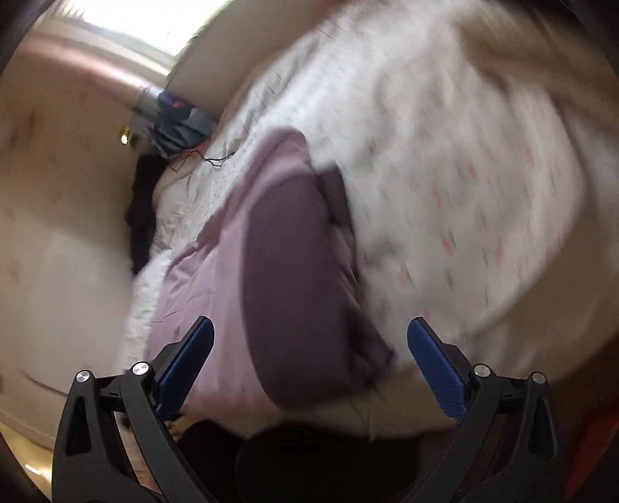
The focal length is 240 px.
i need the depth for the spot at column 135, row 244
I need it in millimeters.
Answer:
About 985 mm from the camera.
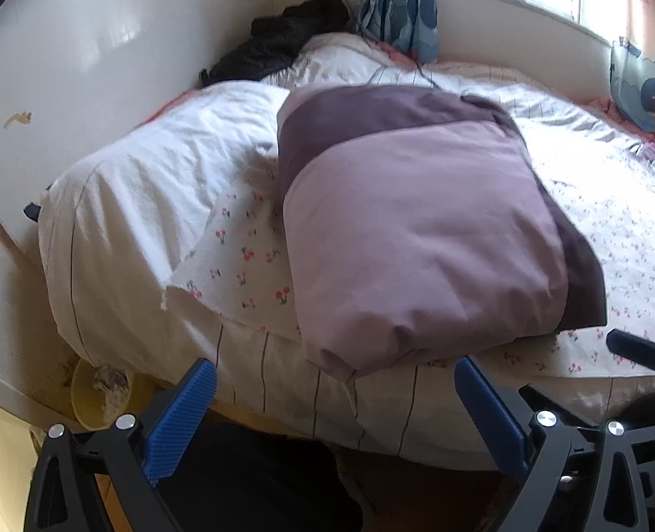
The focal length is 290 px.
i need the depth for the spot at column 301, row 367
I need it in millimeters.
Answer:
About 245 mm from the camera.
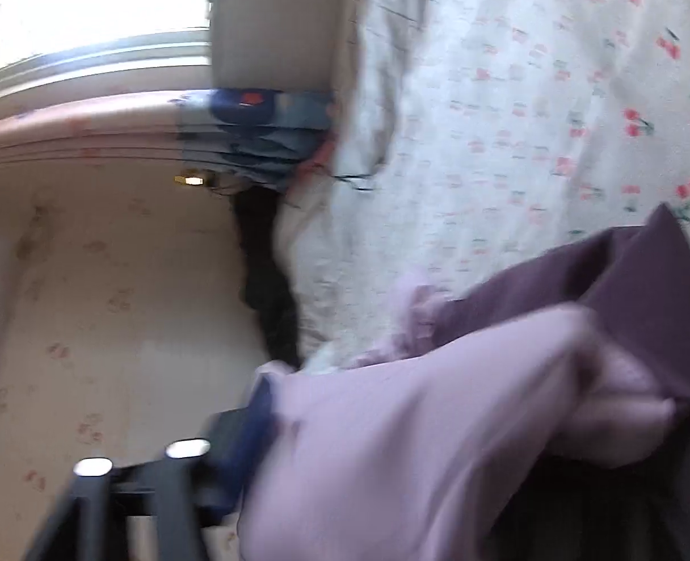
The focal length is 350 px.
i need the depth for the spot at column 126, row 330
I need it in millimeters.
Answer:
About 1186 mm from the camera.
